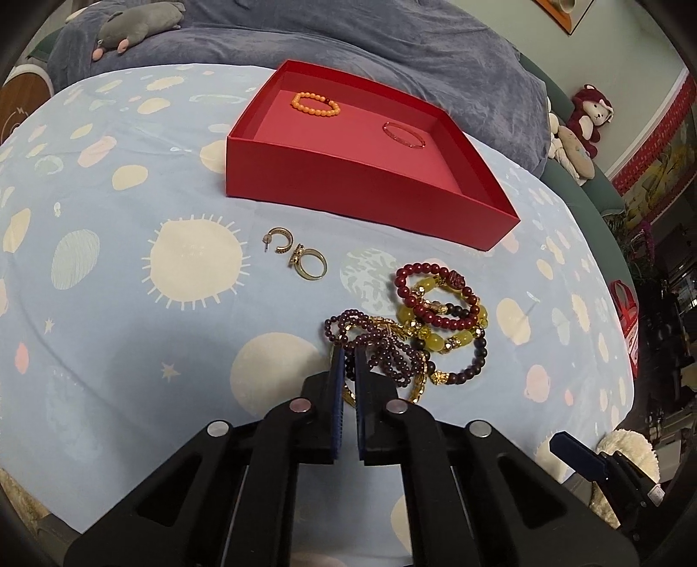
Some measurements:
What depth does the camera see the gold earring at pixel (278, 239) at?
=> It's roughly 16.6 centimetres from the lens.
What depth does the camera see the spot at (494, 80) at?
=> It's roughly 87.9 centimetres from the lens.
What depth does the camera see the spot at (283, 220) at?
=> It's roughly 17.5 centimetres from the lens.
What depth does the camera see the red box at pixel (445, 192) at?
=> It's roughly 17.5 centimetres from the lens.
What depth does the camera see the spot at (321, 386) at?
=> It's roughly 9.4 centimetres from the lens.
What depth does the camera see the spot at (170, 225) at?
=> It's roughly 14.3 centimetres from the lens.
